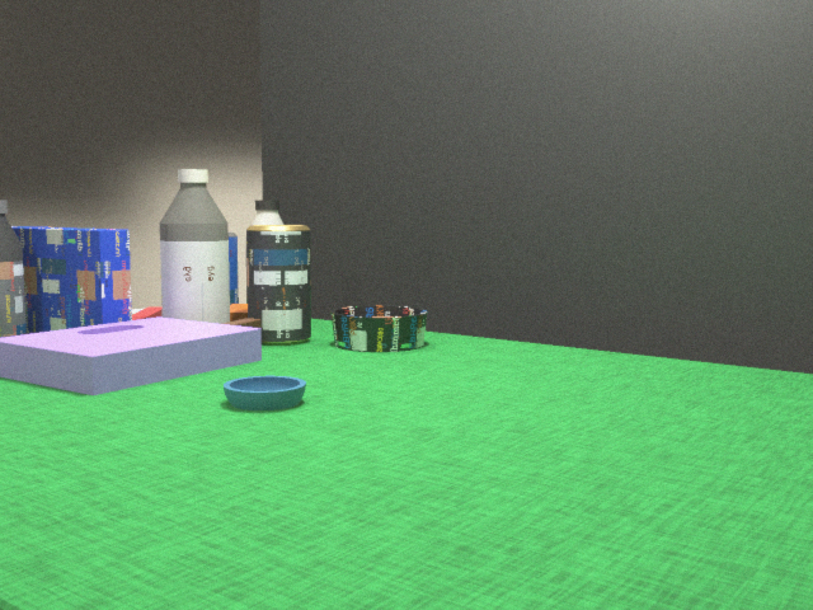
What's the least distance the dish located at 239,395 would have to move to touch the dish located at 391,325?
0.197 metres
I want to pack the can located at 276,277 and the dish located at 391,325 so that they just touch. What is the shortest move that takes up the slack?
0.025 metres
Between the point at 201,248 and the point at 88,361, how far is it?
0.237 metres
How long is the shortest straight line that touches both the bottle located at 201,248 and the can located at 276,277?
0.019 metres
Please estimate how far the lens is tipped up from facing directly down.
83°
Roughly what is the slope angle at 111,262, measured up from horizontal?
90°
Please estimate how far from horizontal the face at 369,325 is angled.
84°
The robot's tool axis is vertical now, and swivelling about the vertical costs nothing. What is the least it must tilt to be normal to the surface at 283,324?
90°
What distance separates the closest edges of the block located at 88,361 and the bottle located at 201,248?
0.005 metres
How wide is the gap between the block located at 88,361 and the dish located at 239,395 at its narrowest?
0.093 metres
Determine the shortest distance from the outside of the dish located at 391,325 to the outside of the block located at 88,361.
0.091 metres
